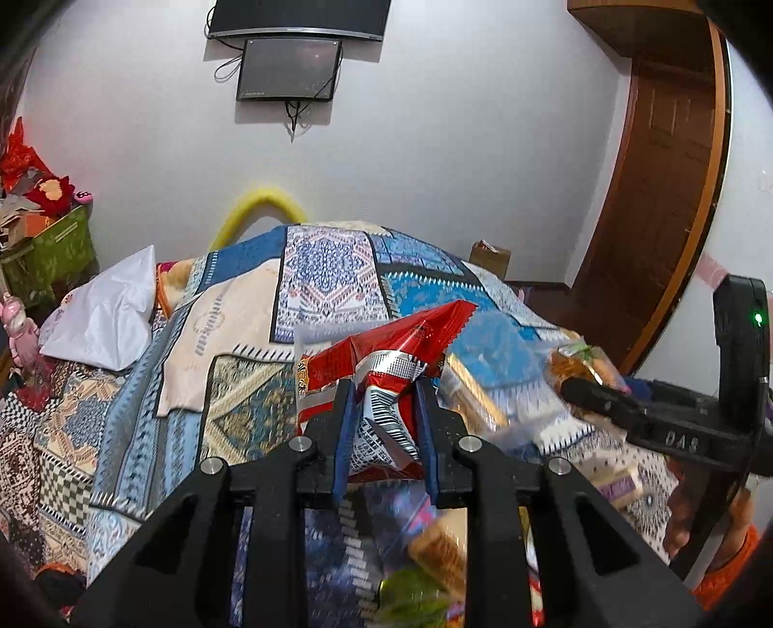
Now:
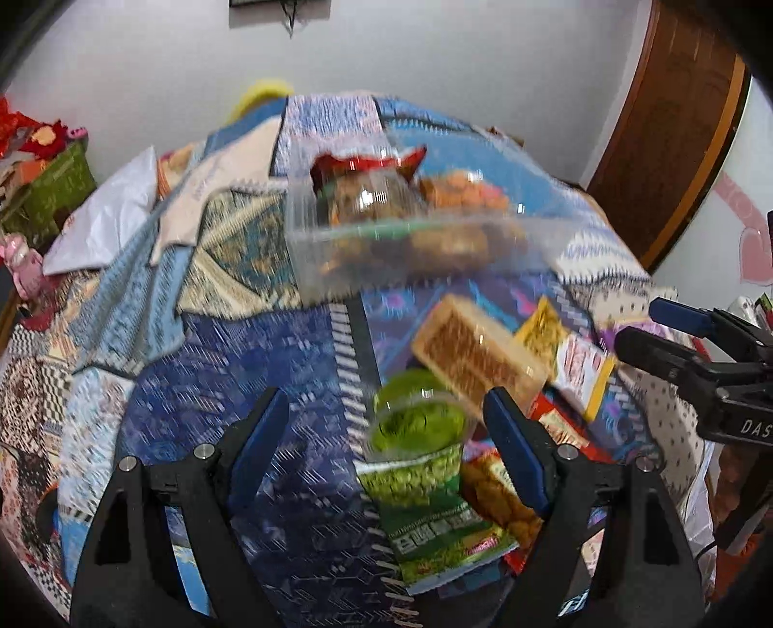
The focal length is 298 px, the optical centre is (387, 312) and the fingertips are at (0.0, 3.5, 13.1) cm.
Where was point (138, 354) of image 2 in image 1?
[156, 506]
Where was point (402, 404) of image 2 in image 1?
[403, 602]
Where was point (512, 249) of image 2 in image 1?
[497, 436]
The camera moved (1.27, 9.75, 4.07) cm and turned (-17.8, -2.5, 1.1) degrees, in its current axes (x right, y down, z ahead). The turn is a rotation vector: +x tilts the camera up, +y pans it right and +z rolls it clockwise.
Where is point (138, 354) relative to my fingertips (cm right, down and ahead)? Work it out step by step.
Match in image 1: (156, 506)
Lens distortion: too large to triangulate
Estimated depth: about 20.6 cm
Right of the camera: about -23.6 cm
Down from the camera: about 4.0 cm
From the fingertips = (right, down, depth) - fingertips = (-23.6, 4.0, 20.6) - (0.0, 3.5, 13.1) = (-23.6, 0.5, 7.5) cm
Between the fingers? no
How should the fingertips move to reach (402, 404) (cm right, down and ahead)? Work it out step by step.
Match in image 1: (403, 602)
Lens distortion: too large to triangulate
Estimated depth: about 13.6 cm
Right of the camera = (x - centre x) * depth / focal length = (402 - 387) * 13.6 / 298 = 0.7 cm
Down from the camera = (y - centre y) * depth / focal length = (404 - 312) * 13.6 / 298 = 4.2 cm
From the fingertips = (right, down, depth) - fingertips = (0.7, 4.2, 13.6) - (0.0, 3.5, 13.1) = (0.7, 0.7, 0.5) cm
Between the fingers? yes
